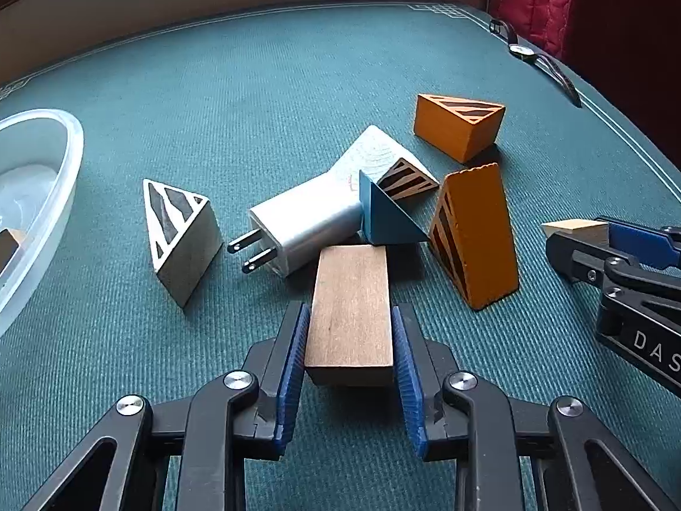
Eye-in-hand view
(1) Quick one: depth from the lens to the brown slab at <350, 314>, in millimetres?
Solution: 118
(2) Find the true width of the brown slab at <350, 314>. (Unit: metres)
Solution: 0.027
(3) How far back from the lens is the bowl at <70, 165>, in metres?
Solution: 0.151
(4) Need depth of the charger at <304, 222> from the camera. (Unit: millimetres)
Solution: 145
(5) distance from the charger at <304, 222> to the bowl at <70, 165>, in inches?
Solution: 5.3
